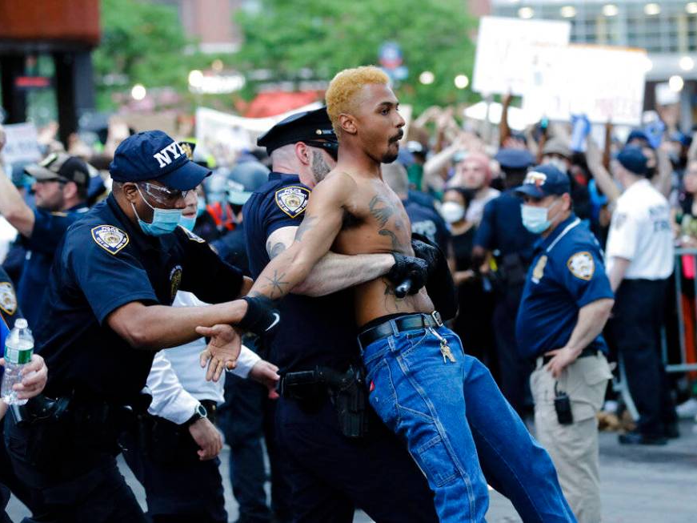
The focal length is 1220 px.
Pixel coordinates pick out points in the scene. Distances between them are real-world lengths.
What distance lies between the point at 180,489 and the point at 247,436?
1.79 meters

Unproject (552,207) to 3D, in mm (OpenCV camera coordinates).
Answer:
(1178, -310, 7028)

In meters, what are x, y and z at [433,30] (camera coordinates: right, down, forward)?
(2.76, -7.53, 39.69)

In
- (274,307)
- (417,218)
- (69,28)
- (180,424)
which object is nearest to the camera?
(274,307)

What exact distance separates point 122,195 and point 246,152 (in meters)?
6.96

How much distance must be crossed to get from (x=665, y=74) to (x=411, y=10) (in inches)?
439

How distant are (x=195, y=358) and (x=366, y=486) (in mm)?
1680

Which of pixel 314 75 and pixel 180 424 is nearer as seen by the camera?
pixel 180 424

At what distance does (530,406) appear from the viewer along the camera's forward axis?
10.6 metres

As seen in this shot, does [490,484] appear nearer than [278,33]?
Yes

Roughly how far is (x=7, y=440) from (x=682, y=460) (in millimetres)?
5647

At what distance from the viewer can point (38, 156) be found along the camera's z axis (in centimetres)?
1265

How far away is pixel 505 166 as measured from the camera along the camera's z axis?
1012 cm

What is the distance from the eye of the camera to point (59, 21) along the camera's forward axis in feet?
67.1

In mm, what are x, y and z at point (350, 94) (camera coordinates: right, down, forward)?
(6, -620, 4524)

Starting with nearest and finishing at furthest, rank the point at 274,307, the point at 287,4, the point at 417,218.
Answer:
the point at 274,307, the point at 417,218, the point at 287,4

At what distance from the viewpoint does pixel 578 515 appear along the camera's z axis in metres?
6.48

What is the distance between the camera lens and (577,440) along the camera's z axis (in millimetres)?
6566

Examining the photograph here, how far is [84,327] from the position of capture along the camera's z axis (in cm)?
458

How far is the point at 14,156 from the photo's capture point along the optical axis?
12.4 metres

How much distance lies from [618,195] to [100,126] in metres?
8.78

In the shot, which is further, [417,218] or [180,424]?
[417,218]

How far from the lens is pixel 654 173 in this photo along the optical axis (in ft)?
33.1
